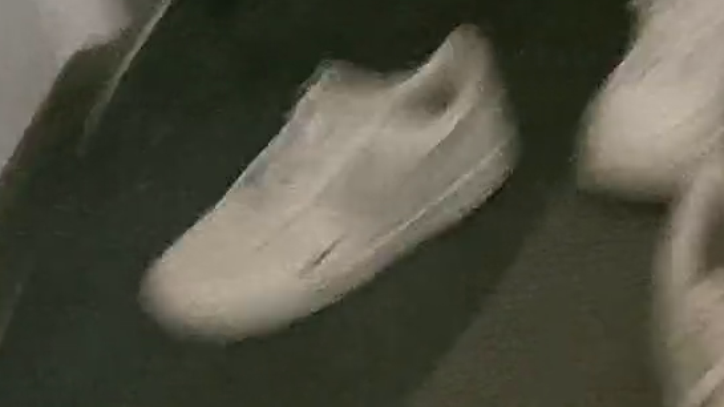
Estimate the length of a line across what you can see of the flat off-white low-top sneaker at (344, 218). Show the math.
True span ≈ 12.2 cm
Endpoints: (283, 124), (380, 272)
Apparent span = √((380 - 283)² + (272 - 124)²) = 177 px
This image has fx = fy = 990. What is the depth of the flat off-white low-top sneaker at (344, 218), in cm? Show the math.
Depth = focal length × true span / apparent span = 990 × 12.2 / 177 = 68.2 cm
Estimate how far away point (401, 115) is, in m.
0.68
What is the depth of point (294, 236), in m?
0.66
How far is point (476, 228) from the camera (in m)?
0.71
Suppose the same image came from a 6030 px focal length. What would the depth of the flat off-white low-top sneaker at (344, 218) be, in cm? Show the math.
Depth = focal length × true span / apparent span = 6030 × 12.2 / 177 = 415.6 cm
